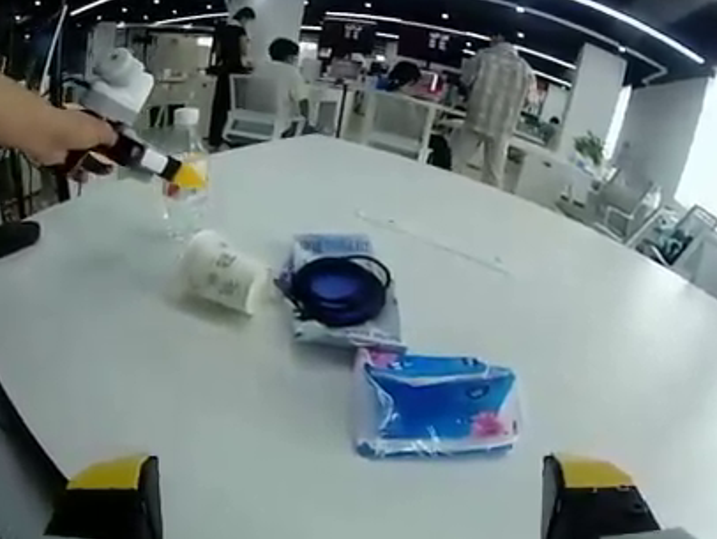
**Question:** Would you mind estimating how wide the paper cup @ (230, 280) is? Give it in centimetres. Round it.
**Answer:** 5 centimetres

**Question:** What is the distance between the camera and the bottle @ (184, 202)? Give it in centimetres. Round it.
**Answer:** 43 centimetres

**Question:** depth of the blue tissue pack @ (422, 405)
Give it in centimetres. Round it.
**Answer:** 27 centimetres

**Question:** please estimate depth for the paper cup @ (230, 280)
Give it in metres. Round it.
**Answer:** 0.33 metres

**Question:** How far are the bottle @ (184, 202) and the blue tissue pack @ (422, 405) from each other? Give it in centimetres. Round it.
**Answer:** 37 centimetres

